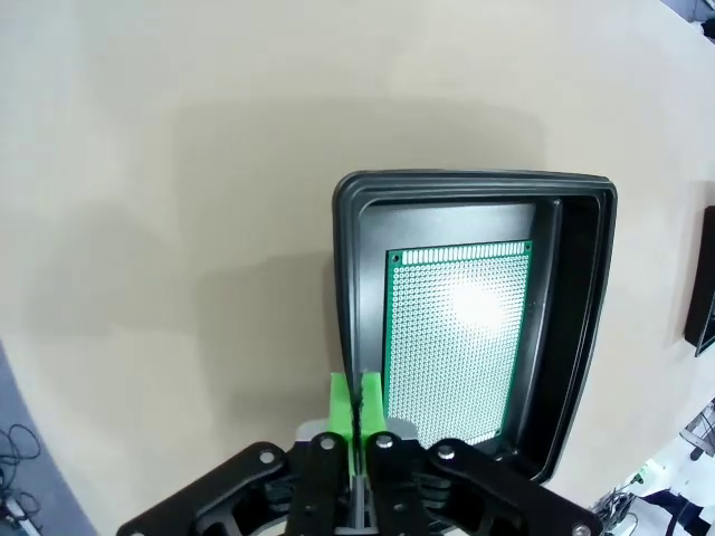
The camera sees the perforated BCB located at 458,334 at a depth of 16.6 cm.
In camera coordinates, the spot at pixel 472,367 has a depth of 17.4 cm.
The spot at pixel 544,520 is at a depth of 7.3 cm.
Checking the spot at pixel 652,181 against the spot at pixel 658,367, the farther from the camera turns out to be the spot at pixel 658,367.
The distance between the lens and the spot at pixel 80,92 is 13.0 cm.
